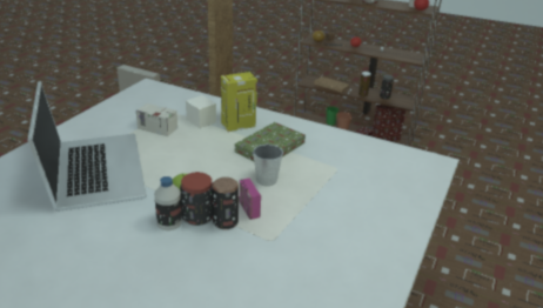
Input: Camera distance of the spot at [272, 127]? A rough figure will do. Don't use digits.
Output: One hundred seventy centimetres.
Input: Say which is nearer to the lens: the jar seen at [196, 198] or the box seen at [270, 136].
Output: The jar.
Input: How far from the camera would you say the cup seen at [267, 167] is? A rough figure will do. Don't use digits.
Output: One hundred forty-three centimetres.
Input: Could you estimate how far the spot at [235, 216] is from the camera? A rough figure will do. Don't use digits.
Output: One hundred twenty-nine centimetres.
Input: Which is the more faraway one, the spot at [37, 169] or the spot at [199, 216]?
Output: The spot at [37, 169].
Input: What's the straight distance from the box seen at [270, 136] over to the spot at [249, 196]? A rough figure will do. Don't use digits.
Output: Thirty-eight centimetres.
